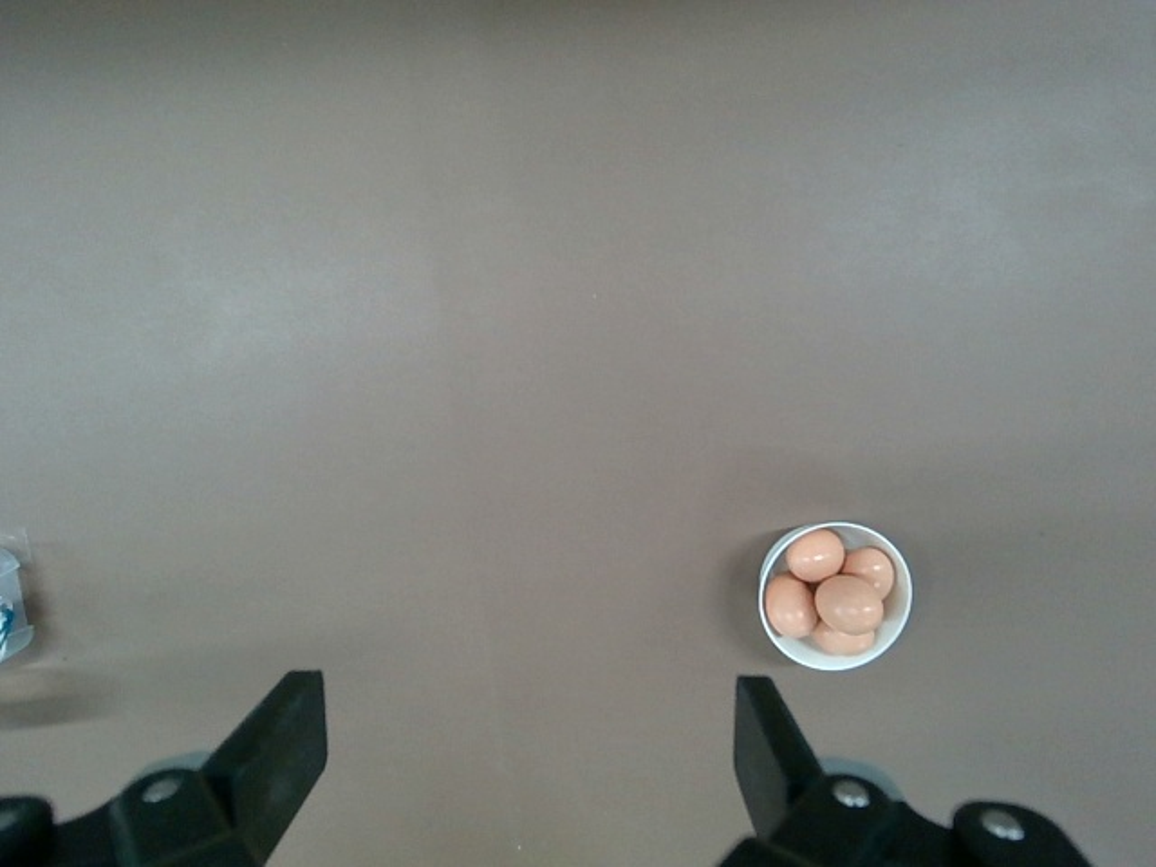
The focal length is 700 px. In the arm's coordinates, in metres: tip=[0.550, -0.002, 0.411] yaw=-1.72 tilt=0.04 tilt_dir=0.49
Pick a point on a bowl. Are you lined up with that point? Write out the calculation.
Bowl: pixel (804, 651)
Spot straight below the gripper: (575, 465)
Error right in the picture ≈ 0.178 m
Error up in the picture ≈ -0.143 m
Picture right, in the arm's axes = (cos(yaw), sin(yaw)) = (cos(-1.72), sin(-1.72)) = (-0.149, -0.989)
Picture up, in the arm's axes = (-sin(yaw), cos(yaw)) = (0.989, -0.149)
Move = error right × picture right + error up × picture up = 0.178 × (-0.149, -0.989) + (-0.143) × (0.989, -0.149) = (-0.168, -0.155) m
Goal = tip + move = (0.550, -0.002) + (-0.168, -0.155) = (0.382, -0.157) m
Length of the move = √((-0.168)² + (-0.155)²) = 0.229 m
Lined up (within 0.02 m)? 0.229 ≥ 0.02, so no
